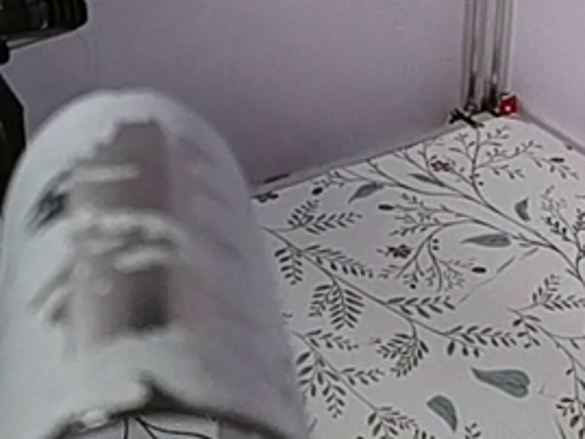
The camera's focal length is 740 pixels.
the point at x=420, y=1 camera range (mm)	595
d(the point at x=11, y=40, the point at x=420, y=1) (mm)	468
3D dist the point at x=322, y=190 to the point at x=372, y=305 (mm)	122
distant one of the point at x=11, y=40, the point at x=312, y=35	point at x=312, y=35
